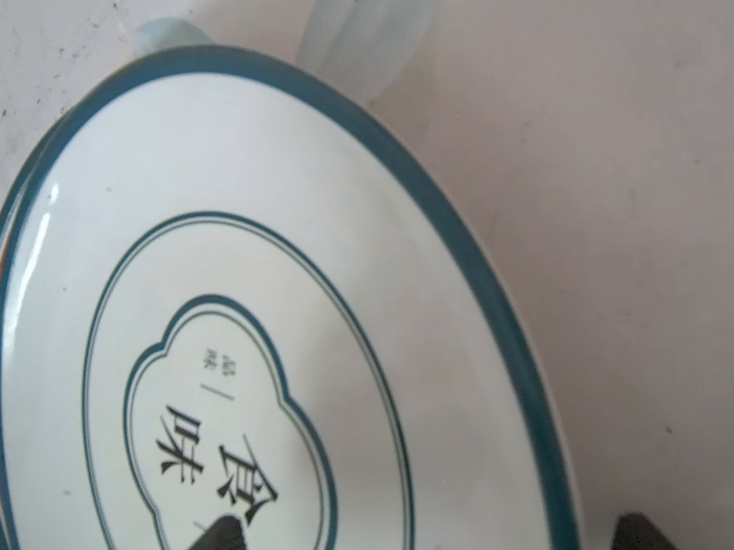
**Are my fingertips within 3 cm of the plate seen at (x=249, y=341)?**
no

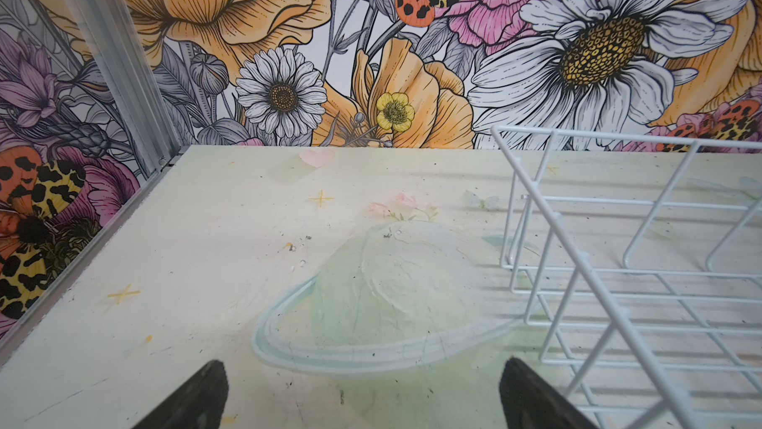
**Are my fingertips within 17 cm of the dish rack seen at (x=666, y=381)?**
yes

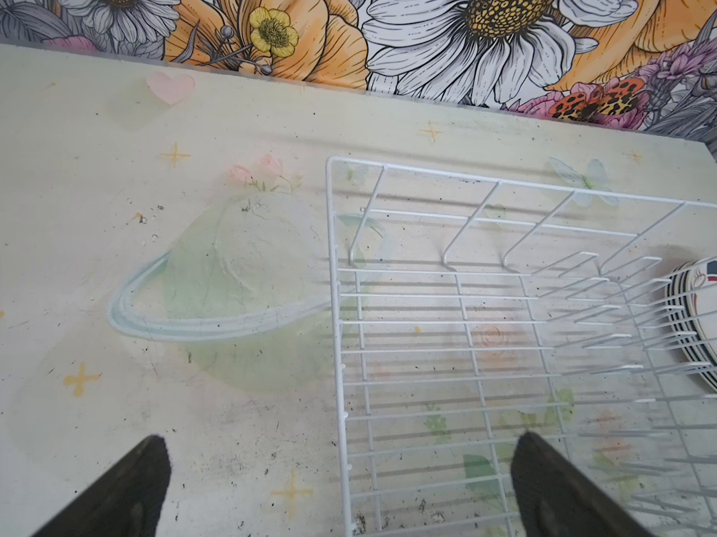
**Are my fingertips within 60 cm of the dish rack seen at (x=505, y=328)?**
yes

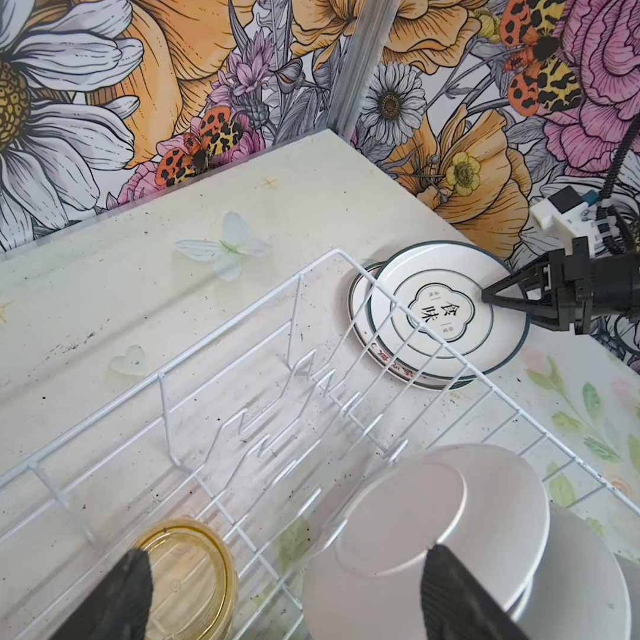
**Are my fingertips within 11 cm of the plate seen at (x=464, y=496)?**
no

